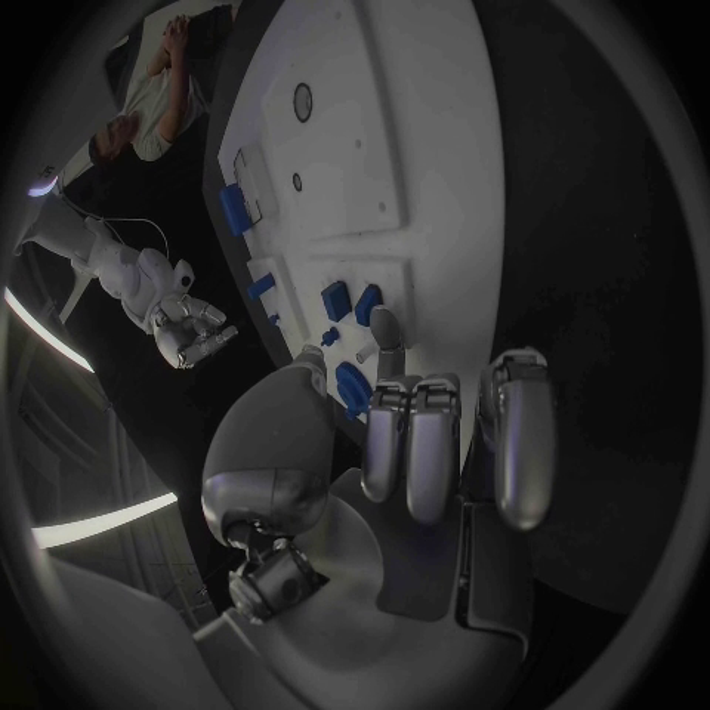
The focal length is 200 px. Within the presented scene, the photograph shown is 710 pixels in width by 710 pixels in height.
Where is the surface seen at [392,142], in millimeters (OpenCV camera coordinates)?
(16, -81, 74)

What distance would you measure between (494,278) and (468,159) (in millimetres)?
44

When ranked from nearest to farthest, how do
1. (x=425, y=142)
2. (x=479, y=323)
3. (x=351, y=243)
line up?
1. (x=425, y=142)
2. (x=479, y=323)
3. (x=351, y=243)

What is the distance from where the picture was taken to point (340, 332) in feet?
0.68

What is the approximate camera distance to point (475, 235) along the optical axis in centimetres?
7.6

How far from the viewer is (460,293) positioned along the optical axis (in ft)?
0.32

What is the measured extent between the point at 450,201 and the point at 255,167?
0.19 m

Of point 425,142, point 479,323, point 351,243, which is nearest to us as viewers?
point 425,142

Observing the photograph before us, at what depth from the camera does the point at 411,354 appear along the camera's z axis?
148mm

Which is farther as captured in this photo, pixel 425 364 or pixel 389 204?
pixel 425 364

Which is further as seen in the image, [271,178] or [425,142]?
[271,178]

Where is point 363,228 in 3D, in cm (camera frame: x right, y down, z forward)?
(0.3, -6.1, 11.2)

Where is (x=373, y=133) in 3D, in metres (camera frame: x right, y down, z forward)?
(0.007, -0.086, 0.075)

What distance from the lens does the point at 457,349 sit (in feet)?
0.38

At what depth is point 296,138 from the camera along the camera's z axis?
106 millimetres

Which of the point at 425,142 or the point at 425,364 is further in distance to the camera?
the point at 425,364

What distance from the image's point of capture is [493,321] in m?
0.09

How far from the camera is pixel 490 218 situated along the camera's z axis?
6.7 centimetres

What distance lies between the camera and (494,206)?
0.207ft

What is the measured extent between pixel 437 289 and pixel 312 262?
113mm

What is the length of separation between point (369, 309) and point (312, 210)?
3.04 inches

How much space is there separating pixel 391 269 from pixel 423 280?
19 millimetres

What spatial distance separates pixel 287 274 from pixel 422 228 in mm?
186
